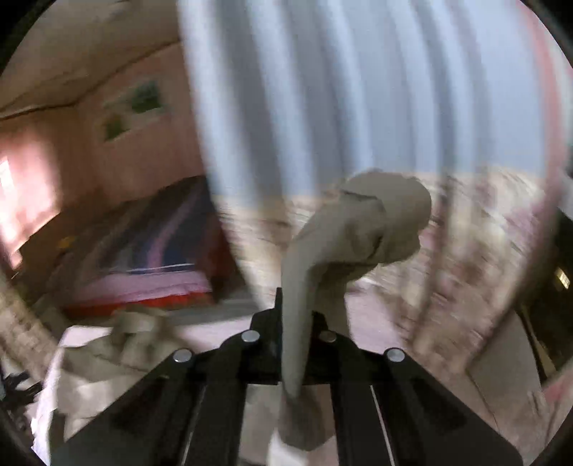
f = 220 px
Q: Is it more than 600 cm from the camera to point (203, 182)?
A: Nope
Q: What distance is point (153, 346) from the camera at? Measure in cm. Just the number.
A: 36.2
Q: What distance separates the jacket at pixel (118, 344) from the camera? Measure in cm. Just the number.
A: 34.1
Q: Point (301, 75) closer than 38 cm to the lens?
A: Yep
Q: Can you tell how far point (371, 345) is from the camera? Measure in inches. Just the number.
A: 13.1
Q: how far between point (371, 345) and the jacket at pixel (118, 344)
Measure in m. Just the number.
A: 0.531
